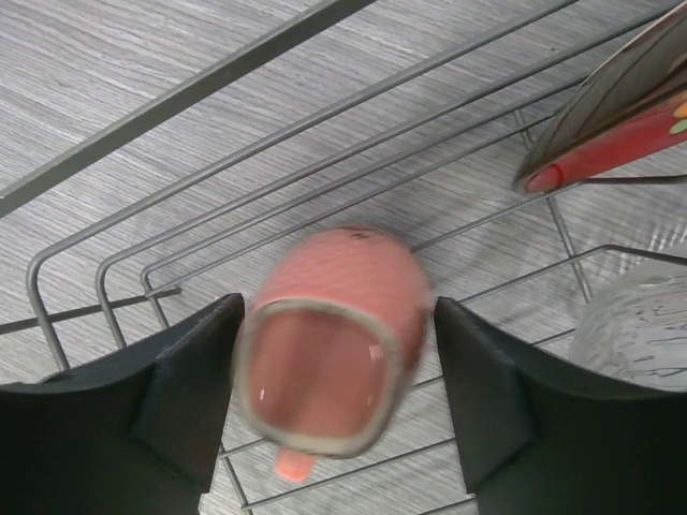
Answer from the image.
Operator: What's the depth of the spot at column 83, row 447 in this frame? Tell me briefly.
Robot: Approximately 60 millimeters.
Operator: Can you see whether the spot at column 144, row 493 or the spot at column 258, row 254 is farther from the camera? Tell me briefly.
Robot: The spot at column 258, row 254, I'd say.
Operator: I need to know if the spot at column 629, row 70 is closer than 200 millimeters to the camera. Yes or no?
Robot: yes
Operator: More than 100 millimeters between the camera and the spot at column 201, row 151? Yes or no?
Robot: yes
Operator: I'd like the distance from the camera to the spot at column 376, row 470. Tell me briefly.
Robot: Depth: 223 millimeters.
Operator: Tell me if the spot at column 231, row 446 is nearer to the camera than 100 millimeters. Yes or no?
Robot: no
